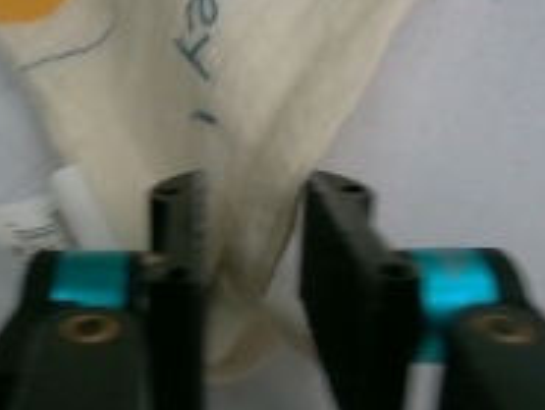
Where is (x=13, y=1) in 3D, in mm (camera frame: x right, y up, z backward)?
(-57, 45, -135)

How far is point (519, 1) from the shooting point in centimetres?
14.6

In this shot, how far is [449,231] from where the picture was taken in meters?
0.124

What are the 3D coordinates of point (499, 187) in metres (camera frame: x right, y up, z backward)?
(0.042, 0.003, -0.128)

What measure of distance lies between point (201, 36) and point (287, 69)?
0.66 inches

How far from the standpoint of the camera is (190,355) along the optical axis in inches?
2.84

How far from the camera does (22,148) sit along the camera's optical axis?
123 mm

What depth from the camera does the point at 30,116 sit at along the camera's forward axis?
126 millimetres

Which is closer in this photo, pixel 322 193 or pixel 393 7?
pixel 322 193

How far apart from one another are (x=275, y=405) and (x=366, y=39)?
0.245ft

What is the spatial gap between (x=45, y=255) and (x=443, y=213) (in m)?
0.077

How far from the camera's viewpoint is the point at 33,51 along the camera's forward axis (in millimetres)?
132

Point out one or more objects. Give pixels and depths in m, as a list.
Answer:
- small white label [39,216]: 0.118 m

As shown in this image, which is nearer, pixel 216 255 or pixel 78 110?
pixel 216 255

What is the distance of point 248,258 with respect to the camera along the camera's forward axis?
9.9cm

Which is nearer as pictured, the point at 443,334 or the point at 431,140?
the point at 443,334

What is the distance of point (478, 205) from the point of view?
0.126 meters
